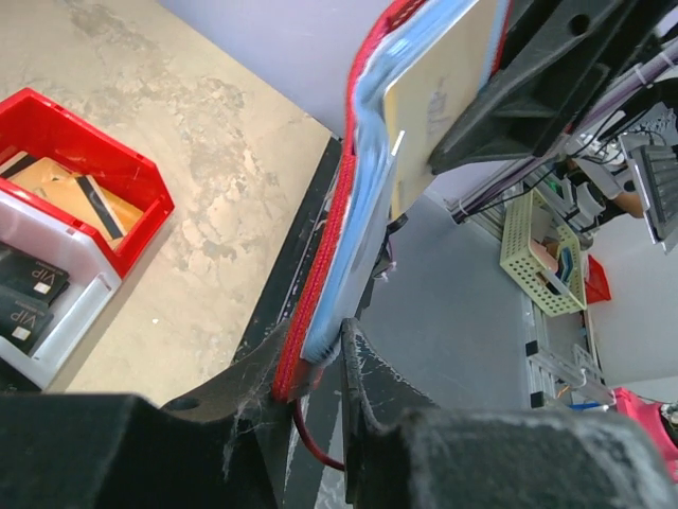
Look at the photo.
Judging by eye, the point at 628,375 is 2644 mm from the camera.
Seen from the camera, the point at 90,158 lies at a depth of 456 mm.
From the lens, the point at 196,383 is about 447 mm away.
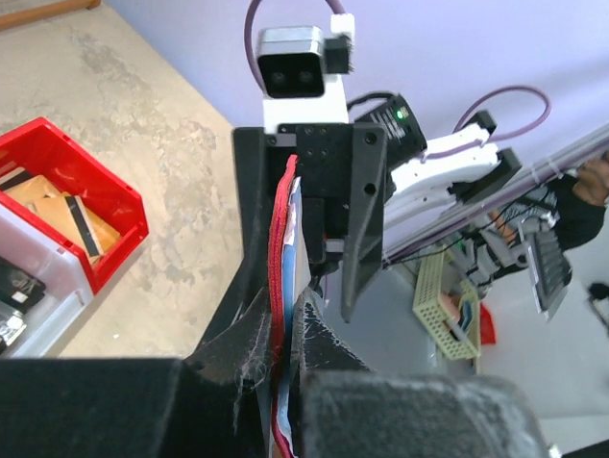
Judging by eye, the point at 25,345 is 349 mm from the camera.
Seen from the camera, the point at 204,281 lies at a depth of 582 mm.
From the lens, the point at 139,29 is about 794 mm away.
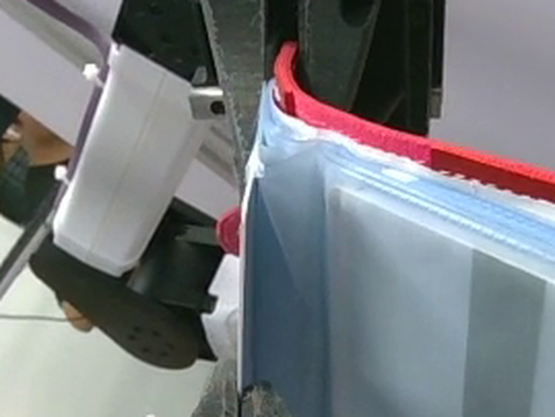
Judging by eye, the point at 50,354 is 2871 mm from the camera.
Seen from the camera, the point at 157,195 lies at a depth of 442 mm.
From the lens, the point at 118,149 is about 419 mm away.
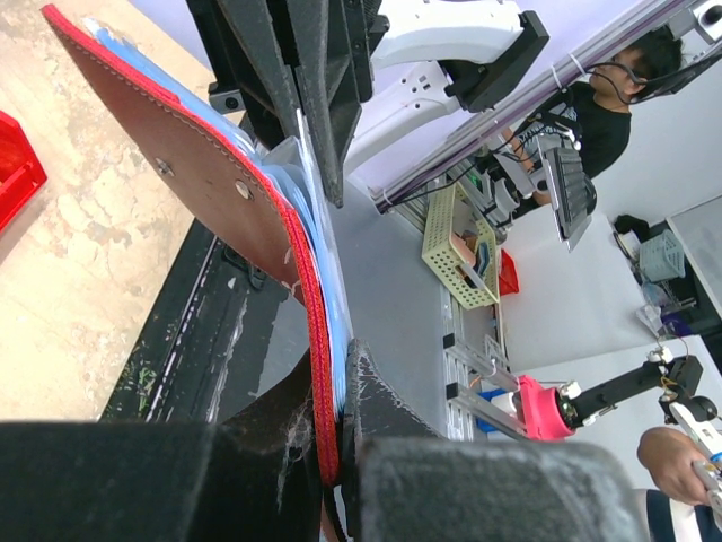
Judging by eye, the point at 164,194 is 562 mm from the camera.
Seen from the camera, the point at 141,159 lies at a depth of 558 mm.
From the lens, the point at 614,262 is about 2919 mm away.
